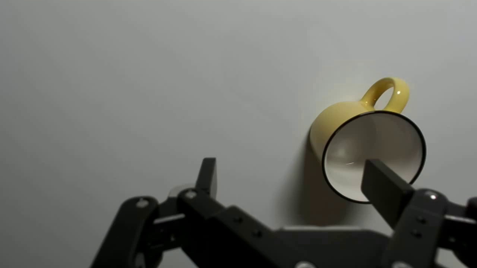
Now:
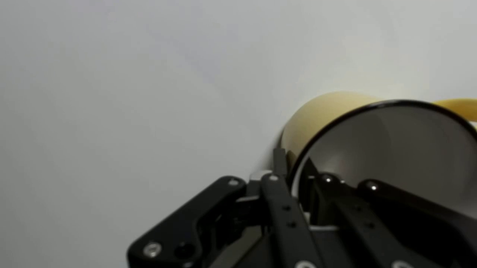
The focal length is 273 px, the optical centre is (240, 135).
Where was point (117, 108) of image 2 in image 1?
[222, 150]
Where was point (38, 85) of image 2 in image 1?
[175, 145]
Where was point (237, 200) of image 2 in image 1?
on the gripper
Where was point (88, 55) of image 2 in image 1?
[202, 123]
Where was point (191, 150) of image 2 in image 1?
[269, 166]
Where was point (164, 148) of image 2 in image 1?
[253, 168]
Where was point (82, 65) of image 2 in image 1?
[199, 130]
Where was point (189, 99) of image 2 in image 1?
[264, 137]
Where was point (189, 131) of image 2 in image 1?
[267, 155]
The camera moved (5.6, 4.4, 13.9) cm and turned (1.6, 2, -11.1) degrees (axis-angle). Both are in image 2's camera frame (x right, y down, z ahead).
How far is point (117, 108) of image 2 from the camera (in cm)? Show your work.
Match in image 1: (222, 150)
Lens distortion: small
Without the rotation = (222, 150) rotated by (-1.6, -2, 11.1) degrees = (209, 153)
Parallax in x = 209 - 117 = 92 px
Pixels from centre = 209 - 240 = -31 px
Depth = (focal length * move right - pixels from centre * move ahead) / parallax = (273 * 5.6 - (-31) * 13.9) / 92 = (1528.8 - (-430.9)) / 92 = 1959.7 / 92 = 21.3 cm
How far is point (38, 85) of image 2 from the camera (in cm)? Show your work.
Match in image 1: (175, 145)
Lens distortion: small
Without the rotation = (175, 145) rotated by (-1.6, -2, 11.1) degrees = (163, 139)
Parallax in x = 163 - 38 = 125 px
Pixels from centre = 163 - 240 = -77 px
Depth = (focal length * move right - pixels from centre * move ahead) / parallax = (273 * 5.6 - (-77) * 13.9) / 125 = (1528.8 - (-1070.3)) / 125 = 2599.1 / 125 = 20.8 cm
